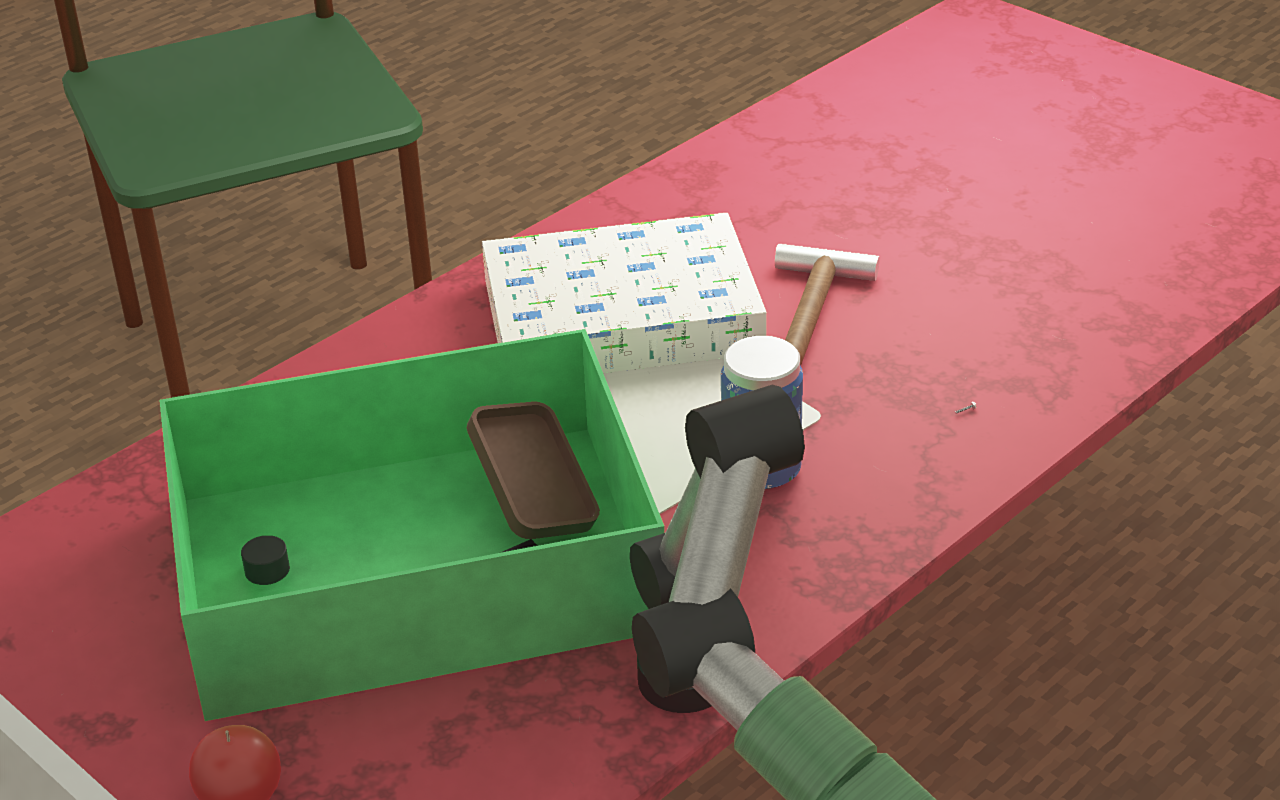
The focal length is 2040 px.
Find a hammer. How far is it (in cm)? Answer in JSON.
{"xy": [819, 283], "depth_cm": 216.1}
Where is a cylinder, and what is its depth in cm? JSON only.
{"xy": [265, 560], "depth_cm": 182.6}
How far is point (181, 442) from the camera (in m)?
1.899
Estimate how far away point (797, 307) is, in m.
2.136
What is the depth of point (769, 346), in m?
1.889
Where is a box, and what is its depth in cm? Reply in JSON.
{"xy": [629, 290], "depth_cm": 211.4}
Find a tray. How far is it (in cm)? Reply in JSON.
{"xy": [532, 470], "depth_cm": 189.4}
